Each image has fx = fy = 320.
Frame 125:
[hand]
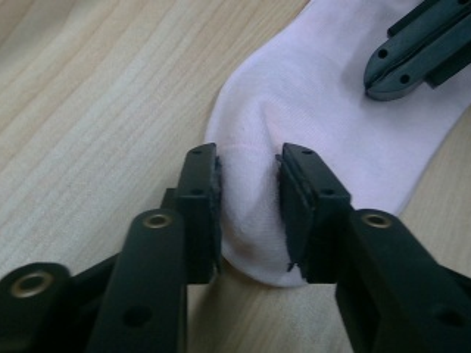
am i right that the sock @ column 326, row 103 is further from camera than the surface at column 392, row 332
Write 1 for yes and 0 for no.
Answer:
1
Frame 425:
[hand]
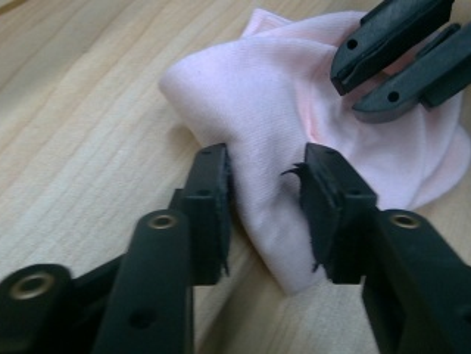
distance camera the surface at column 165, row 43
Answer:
About 5.6 inches
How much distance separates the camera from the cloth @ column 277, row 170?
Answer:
About 3.7 inches
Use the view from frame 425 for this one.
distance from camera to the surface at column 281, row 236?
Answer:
About 3.6 inches
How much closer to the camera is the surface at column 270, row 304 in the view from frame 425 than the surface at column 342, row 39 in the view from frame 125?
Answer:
1.9 inches
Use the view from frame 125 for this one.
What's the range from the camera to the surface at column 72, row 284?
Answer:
About 2.3 inches
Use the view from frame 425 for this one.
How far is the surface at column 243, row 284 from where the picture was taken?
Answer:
About 3.9 inches
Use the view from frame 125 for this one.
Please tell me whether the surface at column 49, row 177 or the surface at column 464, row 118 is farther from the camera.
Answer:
The surface at column 464, row 118
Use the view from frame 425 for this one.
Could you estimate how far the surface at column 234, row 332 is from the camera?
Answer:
About 3.6 inches
